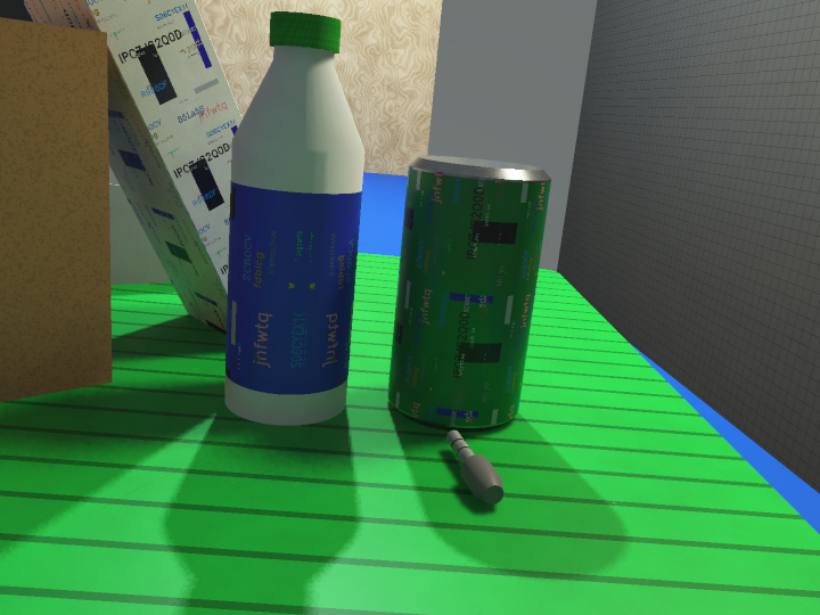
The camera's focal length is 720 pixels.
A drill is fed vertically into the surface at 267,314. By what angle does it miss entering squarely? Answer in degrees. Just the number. 90
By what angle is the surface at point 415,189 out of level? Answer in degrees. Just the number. 90
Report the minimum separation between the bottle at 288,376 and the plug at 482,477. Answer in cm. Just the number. 5.7
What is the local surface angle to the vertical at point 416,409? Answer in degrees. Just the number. 0
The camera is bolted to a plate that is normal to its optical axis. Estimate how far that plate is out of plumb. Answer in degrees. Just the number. 15
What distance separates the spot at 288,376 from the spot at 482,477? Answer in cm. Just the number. 10.0
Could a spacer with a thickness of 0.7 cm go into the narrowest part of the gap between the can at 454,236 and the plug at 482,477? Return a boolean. True
